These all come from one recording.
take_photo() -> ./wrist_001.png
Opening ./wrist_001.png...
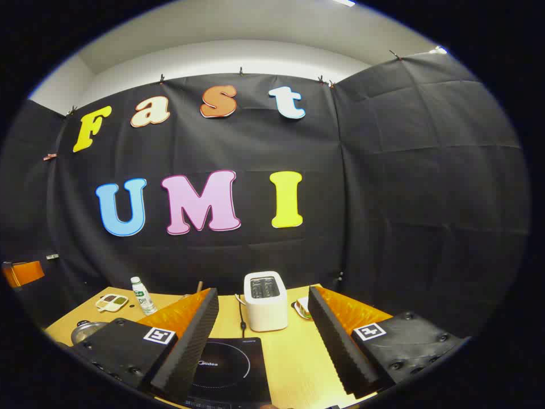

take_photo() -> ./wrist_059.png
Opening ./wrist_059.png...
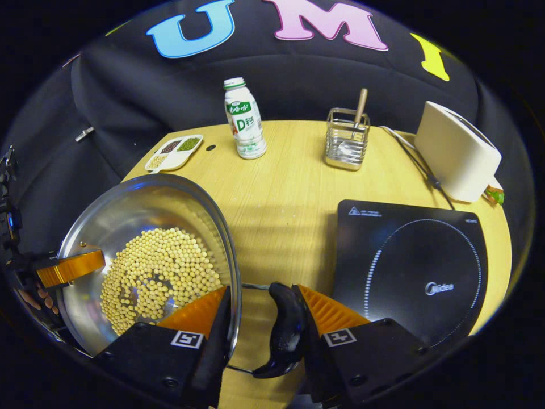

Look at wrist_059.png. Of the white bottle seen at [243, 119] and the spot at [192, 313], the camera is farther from the white bottle seen at [243, 119].
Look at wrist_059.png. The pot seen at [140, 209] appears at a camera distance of 7 inches.
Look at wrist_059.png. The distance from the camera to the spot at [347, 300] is 6 inches.
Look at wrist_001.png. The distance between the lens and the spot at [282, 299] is 18 inches.
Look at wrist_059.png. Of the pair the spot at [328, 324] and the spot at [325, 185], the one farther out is the spot at [325, 185].
